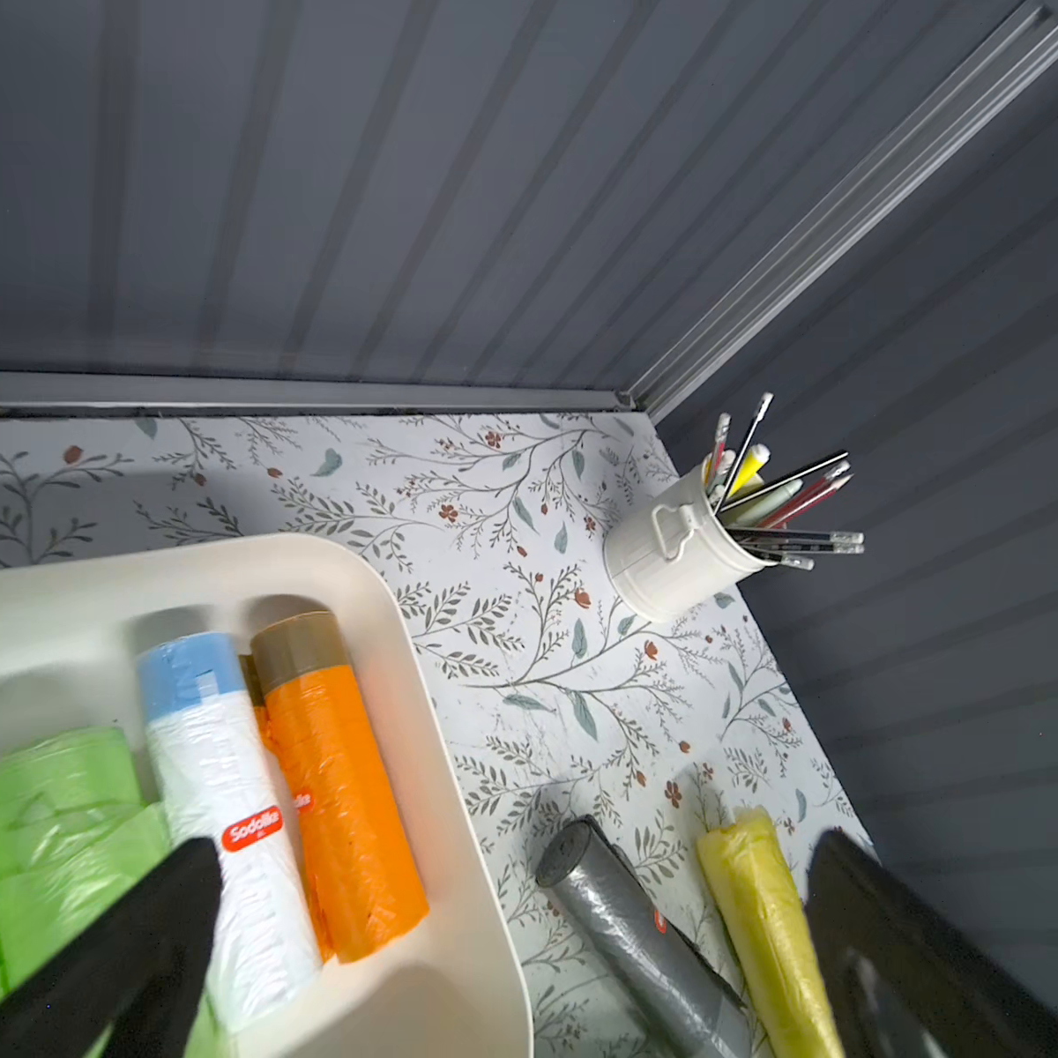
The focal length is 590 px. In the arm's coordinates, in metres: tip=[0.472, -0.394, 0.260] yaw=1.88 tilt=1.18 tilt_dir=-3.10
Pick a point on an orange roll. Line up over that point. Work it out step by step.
Orange roll: at (361, 865)
Spot straight below the gripper: (238, 942)
Gap right in the image ~ 0.047 m
Gap up in the image ~ 0.028 m
Image right, in the arm's axes = (cos(yaw), sin(yaw)) = (cos(1.88), sin(1.88)) = (-0.304, 0.953)
Image up, in the arm's axes = (-sin(yaw), cos(yaw)) = (-0.953, -0.304)
Move = gap right * image right + gap up * image up = 0.047 * (-0.304, 0.953) + 0.028 * (-0.953, -0.304) = (-0.041, 0.036) m
New position = tip + move = (0.472, -0.394) + (-0.041, 0.036) = (0.431, -0.358) m
Distance to move = sqrt((-0.041)**2 + 0.036**2) = 0.055 m
Lined up before the move (within 0.02 m)? 0.055 >= 0.02, so no
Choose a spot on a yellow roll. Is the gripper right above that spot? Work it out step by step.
Yellow roll: at (742, 861)
Spot straight below the gripper: (238, 942)
Gap right in the image ~ 0.306 m
Gap up in the image ~ 0.050 m
Image right, in the arm's axes = (cos(yaw), sin(yaw)) = (cos(1.88), sin(1.88)) = (-0.304, 0.953)
Image up, in the arm's axes = (-sin(yaw), cos(yaw)) = (-0.953, -0.304)
Move = gap right * image right + gap up * image up = 0.306 * (-0.304, 0.953) + 0.050 * (-0.953, -0.304) = (-0.141, 0.276) m
New position = tip + move = (0.472, -0.394) + (-0.141, 0.276) = (0.331, -0.118) m
Distance to move = sqrt((-0.141)**2 + 0.276**2) = 0.310 m
Lined up (within 0.02 m)? 0.310 >= 0.02, so no
